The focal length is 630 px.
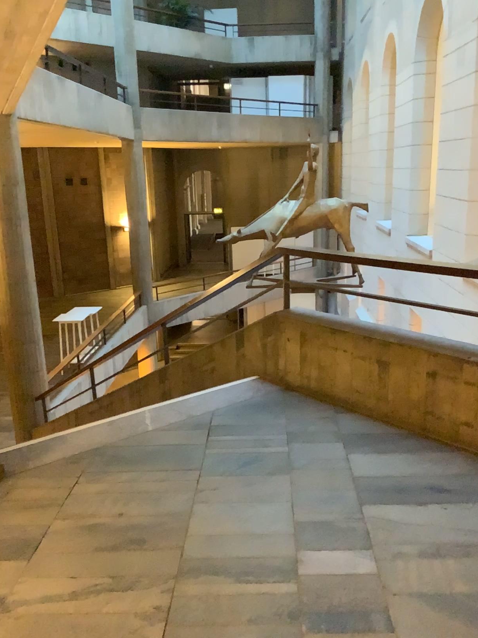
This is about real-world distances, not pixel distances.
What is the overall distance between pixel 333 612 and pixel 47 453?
1.88 meters

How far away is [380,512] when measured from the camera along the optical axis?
2.70m

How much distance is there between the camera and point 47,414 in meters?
3.95

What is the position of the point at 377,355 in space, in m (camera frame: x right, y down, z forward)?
(0.82, 0.22, 3.69)

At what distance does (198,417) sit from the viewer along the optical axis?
12.5 ft

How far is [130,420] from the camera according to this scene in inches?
150

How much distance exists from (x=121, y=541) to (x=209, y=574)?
1.43ft

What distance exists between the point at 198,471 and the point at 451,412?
138cm

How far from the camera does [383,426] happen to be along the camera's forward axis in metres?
3.64

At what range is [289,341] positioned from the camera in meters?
4.24

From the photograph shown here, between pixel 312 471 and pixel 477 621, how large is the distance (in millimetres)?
1175

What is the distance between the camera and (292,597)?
2.19 meters

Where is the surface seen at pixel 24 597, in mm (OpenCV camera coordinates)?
(-772, 1002, 2250)

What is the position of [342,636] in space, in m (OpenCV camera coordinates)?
(0.33, 1.02, 2.00)

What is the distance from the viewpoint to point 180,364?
194 inches

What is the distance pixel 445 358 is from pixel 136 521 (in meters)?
1.78

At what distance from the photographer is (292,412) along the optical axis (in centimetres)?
387
